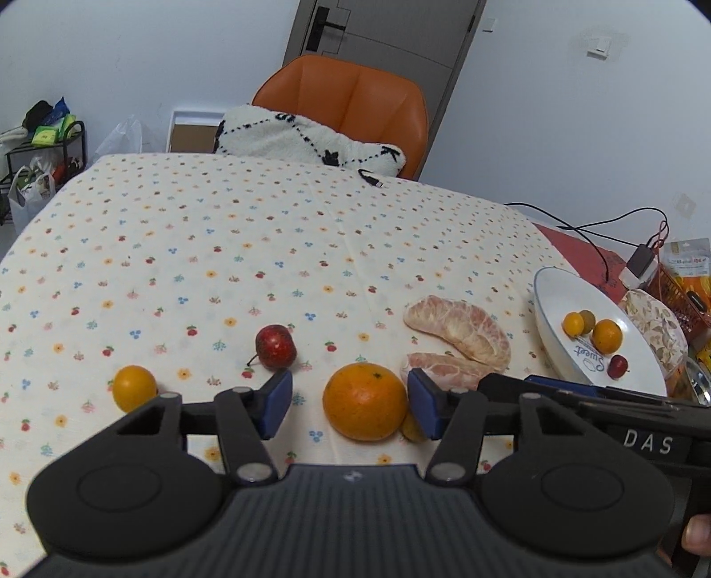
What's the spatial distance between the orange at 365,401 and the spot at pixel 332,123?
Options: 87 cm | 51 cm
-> 87 cm
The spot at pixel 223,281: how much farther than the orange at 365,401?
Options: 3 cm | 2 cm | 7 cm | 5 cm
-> 7 cm
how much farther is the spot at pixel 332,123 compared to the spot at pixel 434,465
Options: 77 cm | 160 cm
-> 77 cm
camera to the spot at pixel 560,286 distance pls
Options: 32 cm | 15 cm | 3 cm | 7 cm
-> 32 cm
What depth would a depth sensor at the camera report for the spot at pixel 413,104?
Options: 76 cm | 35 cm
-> 76 cm
